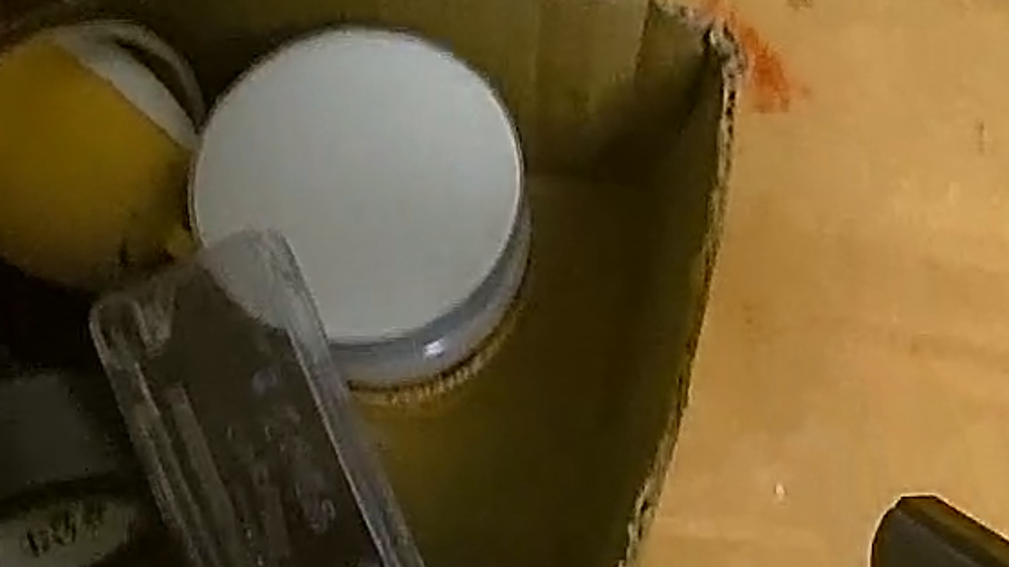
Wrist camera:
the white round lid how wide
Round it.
about 2 inches

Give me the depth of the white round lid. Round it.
about 9 inches

